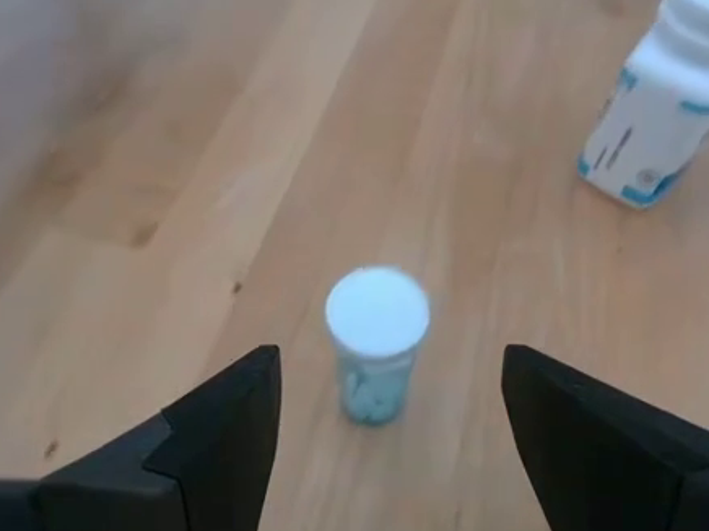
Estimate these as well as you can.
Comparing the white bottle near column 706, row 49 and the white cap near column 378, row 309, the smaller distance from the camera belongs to the white cap.
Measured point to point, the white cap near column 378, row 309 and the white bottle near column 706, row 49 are 14 cm apart.
